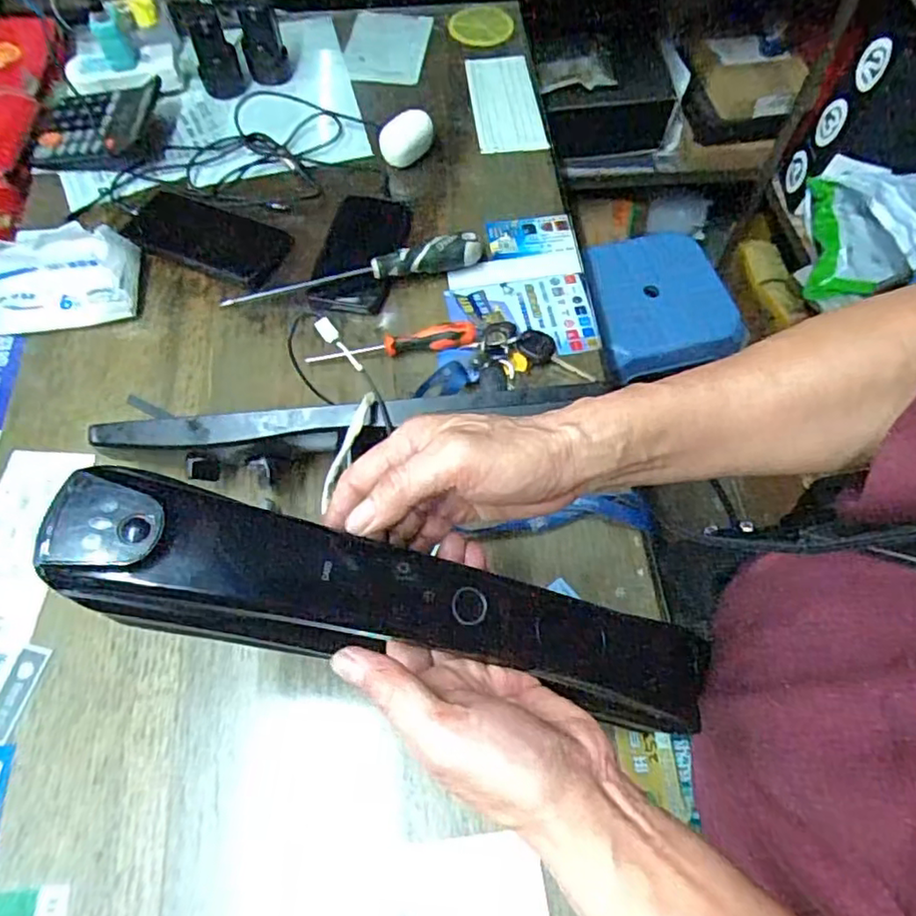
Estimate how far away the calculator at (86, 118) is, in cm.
73.3
